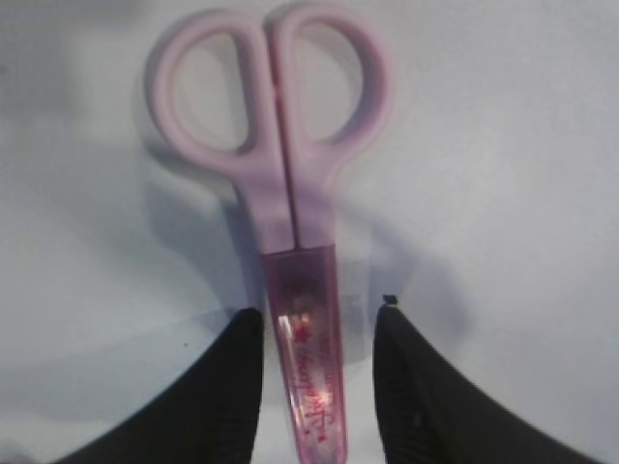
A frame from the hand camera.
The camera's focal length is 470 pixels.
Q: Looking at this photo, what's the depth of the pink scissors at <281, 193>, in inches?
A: 4.4 in.
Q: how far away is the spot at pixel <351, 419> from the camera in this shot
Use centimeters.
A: 13.4 cm.
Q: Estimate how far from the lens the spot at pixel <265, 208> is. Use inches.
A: 4.4 in.
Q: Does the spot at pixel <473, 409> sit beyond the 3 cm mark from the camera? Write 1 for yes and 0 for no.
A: 1
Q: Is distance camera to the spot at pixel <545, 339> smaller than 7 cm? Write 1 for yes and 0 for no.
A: 0
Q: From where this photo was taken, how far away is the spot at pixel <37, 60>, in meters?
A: 0.103 m.
